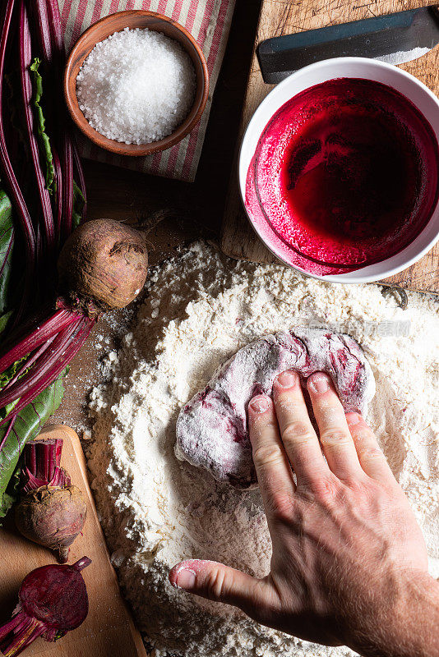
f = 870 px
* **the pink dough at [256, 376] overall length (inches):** 6.4
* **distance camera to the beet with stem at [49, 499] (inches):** 26.9
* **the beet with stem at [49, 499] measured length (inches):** 3.9
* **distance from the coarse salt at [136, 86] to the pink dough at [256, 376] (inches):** 9.4
